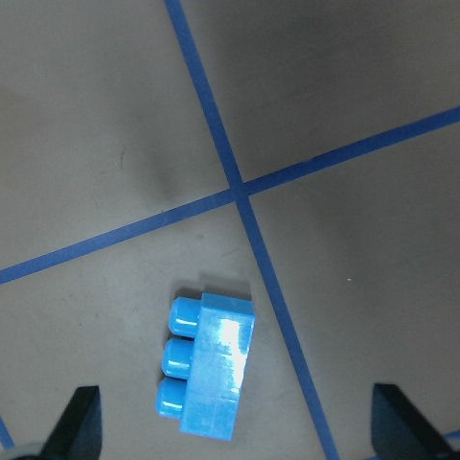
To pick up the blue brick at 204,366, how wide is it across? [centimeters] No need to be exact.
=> 6 cm
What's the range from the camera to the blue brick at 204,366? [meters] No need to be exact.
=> 0.31 m
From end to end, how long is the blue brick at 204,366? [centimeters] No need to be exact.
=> 10 cm
